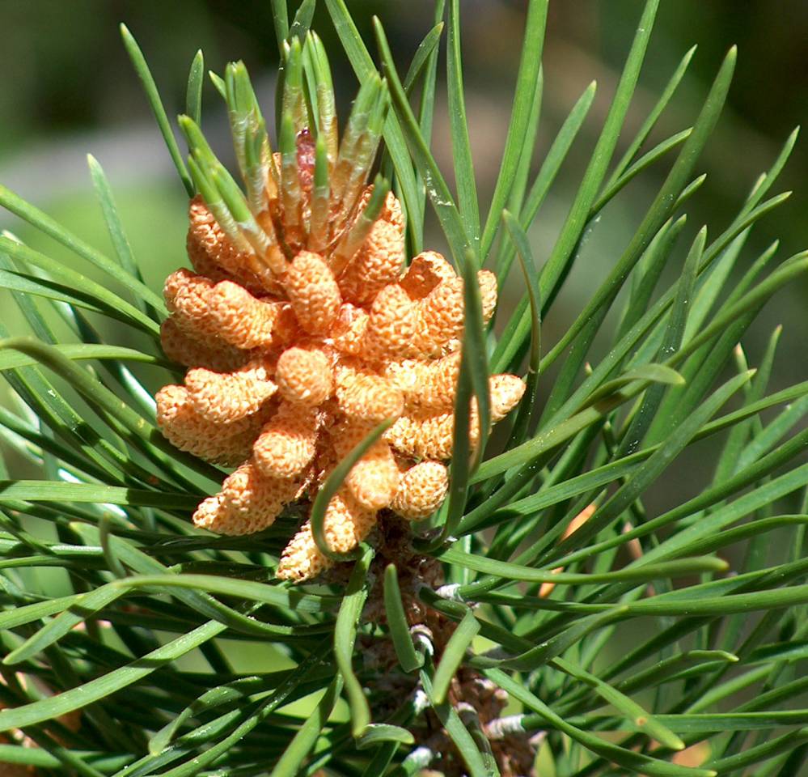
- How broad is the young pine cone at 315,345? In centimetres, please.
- About 3.0 centimetres.
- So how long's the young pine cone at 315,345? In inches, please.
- I'd guess 1.9 inches.
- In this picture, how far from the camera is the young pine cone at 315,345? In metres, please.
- I'd estimate 0.147 metres.
